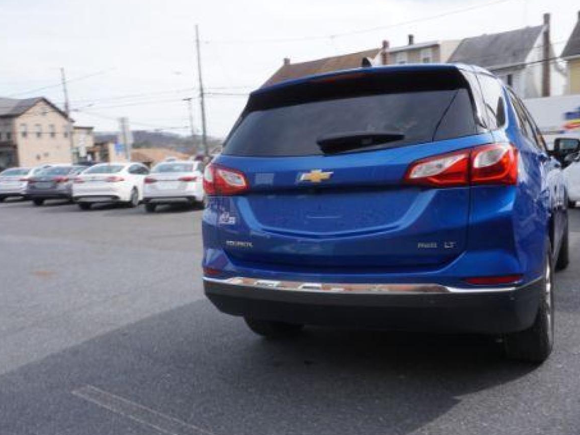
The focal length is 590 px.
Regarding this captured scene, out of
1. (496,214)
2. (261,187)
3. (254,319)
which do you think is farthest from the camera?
(254,319)

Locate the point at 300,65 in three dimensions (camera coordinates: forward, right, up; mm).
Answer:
(54999, 1022, 13895)

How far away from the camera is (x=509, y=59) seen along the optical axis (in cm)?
3905

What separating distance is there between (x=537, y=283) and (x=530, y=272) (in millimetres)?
125

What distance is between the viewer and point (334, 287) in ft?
9.85

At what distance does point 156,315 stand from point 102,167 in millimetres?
14894

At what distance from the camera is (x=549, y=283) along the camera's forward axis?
360 centimetres

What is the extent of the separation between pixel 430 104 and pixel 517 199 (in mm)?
656

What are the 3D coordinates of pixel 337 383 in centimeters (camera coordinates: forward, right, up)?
(340, 27, -96)

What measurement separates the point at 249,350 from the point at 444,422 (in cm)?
164

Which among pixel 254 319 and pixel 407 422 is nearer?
pixel 407 422

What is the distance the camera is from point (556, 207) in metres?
4.48

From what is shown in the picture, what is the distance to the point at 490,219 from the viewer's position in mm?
2774

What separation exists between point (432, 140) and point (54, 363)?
9.57 feet

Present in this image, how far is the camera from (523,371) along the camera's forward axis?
132 inches

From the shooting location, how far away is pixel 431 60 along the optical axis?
42116 mm

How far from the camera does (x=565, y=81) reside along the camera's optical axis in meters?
36.9

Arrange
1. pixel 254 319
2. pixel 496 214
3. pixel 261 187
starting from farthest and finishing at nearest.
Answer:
pixel 254 319, pixel 261 187, pixel 496 214

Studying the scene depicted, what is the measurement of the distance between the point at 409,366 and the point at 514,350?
2.05 feet

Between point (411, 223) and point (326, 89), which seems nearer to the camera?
point (411, 223)

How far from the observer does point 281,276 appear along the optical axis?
3.19 m

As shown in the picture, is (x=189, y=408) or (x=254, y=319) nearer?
(x=189, y=408)

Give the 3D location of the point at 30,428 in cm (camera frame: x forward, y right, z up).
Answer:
(308, -131, -107)
